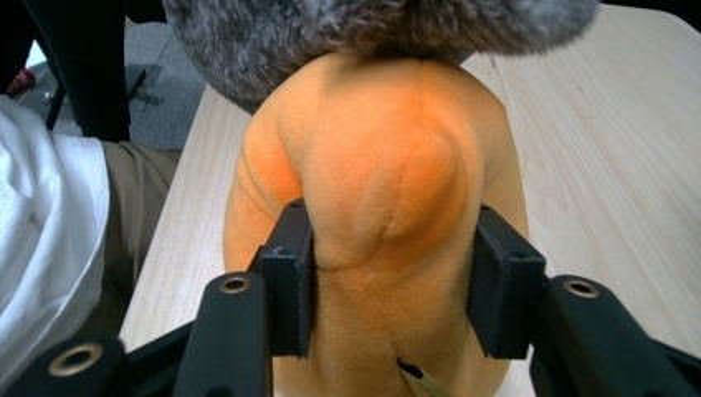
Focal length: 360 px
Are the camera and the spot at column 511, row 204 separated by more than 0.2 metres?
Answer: no
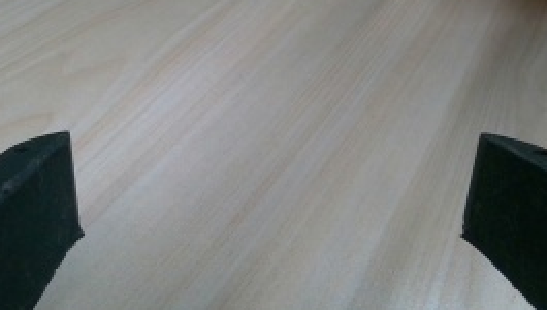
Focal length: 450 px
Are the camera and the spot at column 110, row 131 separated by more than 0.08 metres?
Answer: yes
